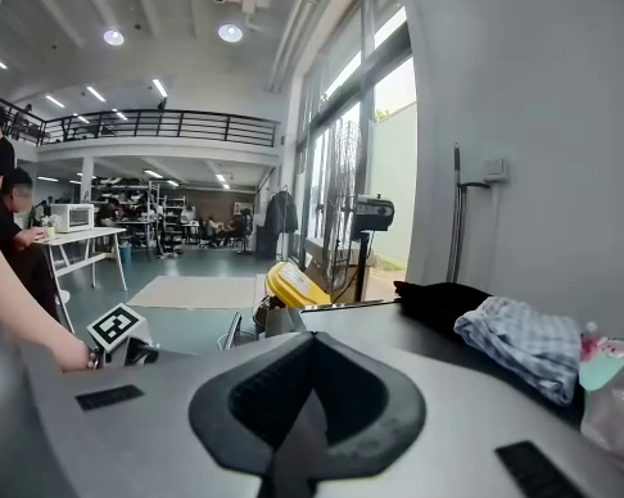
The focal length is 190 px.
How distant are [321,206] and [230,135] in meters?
3.932

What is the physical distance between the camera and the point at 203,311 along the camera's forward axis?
1887 millimetres

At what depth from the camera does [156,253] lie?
3.888 meters

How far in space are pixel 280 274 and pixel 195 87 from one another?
6504 mm

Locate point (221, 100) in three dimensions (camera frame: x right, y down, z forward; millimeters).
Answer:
(-2613, -4191, 4359)

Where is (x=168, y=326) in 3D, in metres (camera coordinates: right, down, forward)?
(-1.314, 0.728, 1.496)

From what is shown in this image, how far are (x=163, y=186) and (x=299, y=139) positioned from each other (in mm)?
4230

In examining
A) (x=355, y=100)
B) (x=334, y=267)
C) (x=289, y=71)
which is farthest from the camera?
(x=289, y=71)

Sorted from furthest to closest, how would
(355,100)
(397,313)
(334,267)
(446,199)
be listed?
(355,100) → (334,267) → (446,199) → (397,313)

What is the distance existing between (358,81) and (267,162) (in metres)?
3.805

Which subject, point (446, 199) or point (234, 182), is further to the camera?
point (234, 182)

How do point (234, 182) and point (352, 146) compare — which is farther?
point (234, 182)

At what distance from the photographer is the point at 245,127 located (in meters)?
4.734

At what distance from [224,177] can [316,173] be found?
3.466 meters

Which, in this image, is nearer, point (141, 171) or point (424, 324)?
point (424, 324)

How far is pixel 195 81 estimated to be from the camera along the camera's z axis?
12.972 feet

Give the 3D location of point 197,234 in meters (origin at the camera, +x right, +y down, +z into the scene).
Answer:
(-3.302, -0.397, 5.095)

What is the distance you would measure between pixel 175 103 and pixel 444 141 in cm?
669.6

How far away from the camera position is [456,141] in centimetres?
61.8

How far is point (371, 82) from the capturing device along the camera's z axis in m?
1.643

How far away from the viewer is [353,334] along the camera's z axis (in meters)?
0.260

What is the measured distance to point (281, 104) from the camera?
4.908 metres

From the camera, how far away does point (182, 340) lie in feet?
4.494
